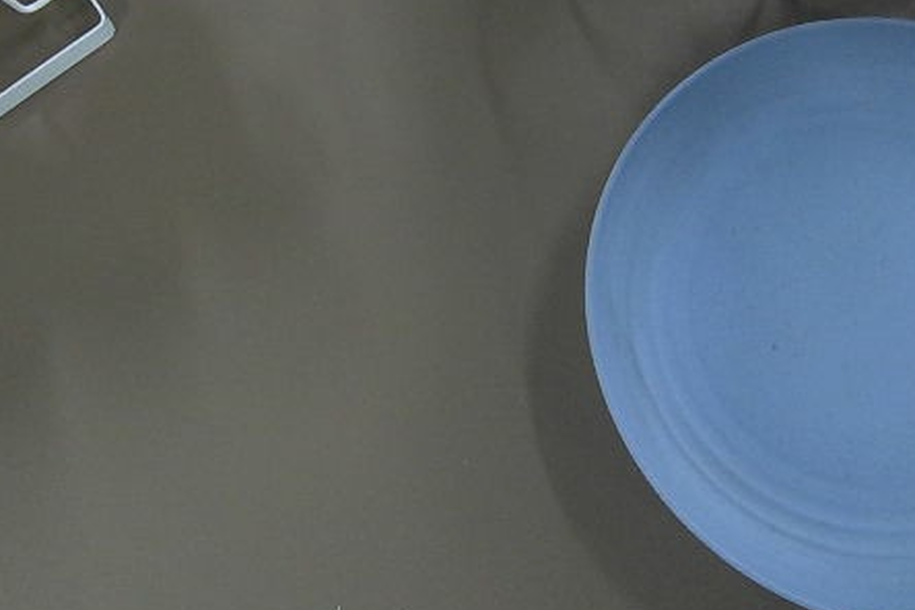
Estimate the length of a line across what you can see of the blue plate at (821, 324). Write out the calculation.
Actual size ~ 21.6 cm
Edges: (795, 27), (795, 602)
Size in the image = 602 - 27 = 575 px
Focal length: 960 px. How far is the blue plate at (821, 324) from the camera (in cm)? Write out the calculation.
Distance = focal length * actual size / size in the image = 960 * 21.6 / 575 = 36.1 cm
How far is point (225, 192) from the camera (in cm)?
40.7
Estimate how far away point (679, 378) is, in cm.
37.9
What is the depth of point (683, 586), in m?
0.363
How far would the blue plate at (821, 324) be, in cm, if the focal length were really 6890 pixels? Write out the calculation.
Distance = focal length * actual size / size in the image = 6890 * 21.6 / 575 = 258.8 cm
